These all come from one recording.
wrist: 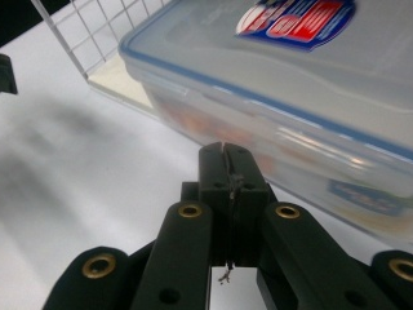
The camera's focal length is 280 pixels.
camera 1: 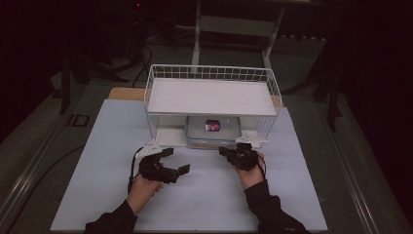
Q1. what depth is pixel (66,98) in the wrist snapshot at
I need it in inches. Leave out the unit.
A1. 11.7

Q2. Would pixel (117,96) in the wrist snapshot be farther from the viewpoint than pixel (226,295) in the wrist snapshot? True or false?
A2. True

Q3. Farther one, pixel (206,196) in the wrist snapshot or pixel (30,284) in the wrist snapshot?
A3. pixel (30,284) in the wrist snapshot

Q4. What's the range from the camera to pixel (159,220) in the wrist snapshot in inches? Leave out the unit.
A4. 7.4

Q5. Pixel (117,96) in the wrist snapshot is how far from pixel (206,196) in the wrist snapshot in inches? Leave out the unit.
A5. 8.6

